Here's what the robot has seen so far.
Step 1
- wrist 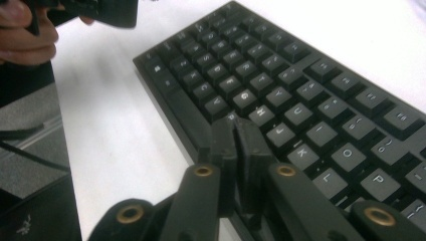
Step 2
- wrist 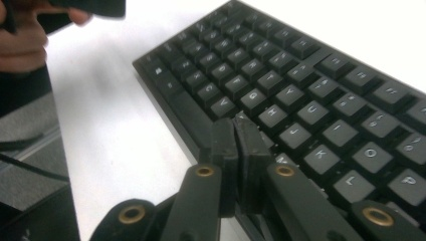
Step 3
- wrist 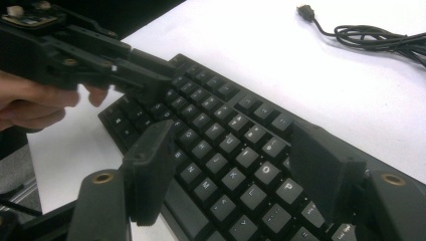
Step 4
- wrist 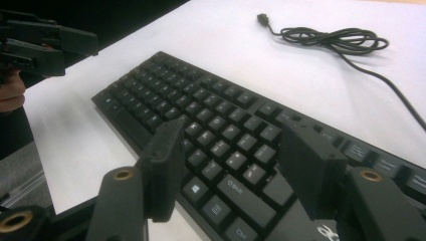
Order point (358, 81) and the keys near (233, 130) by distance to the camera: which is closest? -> keys near (233, 130)
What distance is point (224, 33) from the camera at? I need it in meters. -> 0.379
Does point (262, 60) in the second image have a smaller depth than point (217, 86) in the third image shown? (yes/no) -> yes
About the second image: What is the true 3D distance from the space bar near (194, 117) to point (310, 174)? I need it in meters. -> 0.081
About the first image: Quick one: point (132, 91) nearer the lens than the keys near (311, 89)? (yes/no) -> no
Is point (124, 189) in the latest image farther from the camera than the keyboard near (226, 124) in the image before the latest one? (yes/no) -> no
